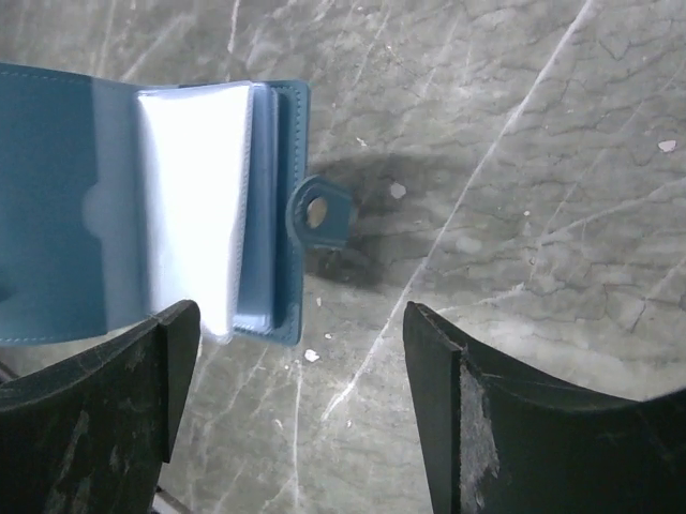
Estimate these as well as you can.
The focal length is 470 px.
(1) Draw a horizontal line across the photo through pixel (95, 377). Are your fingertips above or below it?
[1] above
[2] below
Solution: 1
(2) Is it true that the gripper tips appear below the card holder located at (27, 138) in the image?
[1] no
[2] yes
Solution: 2
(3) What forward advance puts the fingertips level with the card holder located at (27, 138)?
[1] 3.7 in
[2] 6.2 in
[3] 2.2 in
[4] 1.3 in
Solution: 3
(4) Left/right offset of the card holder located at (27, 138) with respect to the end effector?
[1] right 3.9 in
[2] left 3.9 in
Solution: 2
